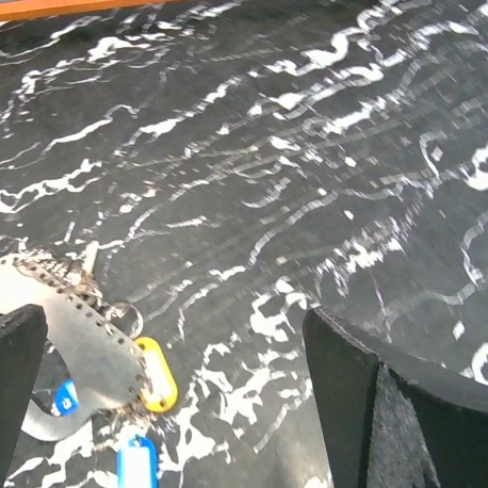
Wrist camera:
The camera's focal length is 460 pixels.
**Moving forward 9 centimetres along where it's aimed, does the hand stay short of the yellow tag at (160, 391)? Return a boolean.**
False

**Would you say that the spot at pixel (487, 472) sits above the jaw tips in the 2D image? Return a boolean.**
False

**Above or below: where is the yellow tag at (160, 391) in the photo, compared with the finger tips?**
Below

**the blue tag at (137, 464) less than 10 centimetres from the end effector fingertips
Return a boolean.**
False

